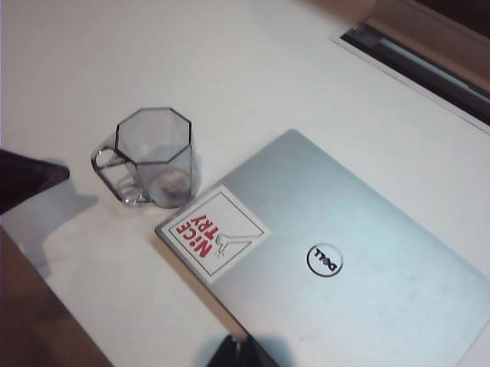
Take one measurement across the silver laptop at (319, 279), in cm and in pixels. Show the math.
Actual size: about 22.1 cm
Edges: (265, 349), (383, 198)
Apparent size = sqrt((383 - 265)^2 + (349 - 198)^2) = 192 px
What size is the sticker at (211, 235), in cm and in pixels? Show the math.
Actual size: about 9.0 cm
Edges: (184, 257), (246, 207)
Apparent size = sqrt((246 - 184)^2 + (257 - 207)^2) = 80 px
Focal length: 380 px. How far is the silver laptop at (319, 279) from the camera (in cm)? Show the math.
Distance = focal length * actual size / apparent size = 380 * 22.1 / 192 = 43.7 cm
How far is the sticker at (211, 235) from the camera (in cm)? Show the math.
Distance = focal length * actual size / apparent size = 380 * 9.0 / 80 = 42.8 cm
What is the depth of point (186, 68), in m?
0.604
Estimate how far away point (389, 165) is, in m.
0.518
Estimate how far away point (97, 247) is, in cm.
44.5
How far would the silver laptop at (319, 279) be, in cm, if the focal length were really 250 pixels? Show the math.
Distance = focal length * actual size / apparent size = 250 * 22.1 / 192 = 28.8 cm
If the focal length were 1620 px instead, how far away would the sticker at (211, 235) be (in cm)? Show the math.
Distance = focal length * actual size / apparent size = 1620 * 9.0 / 80 = 182.2 cm
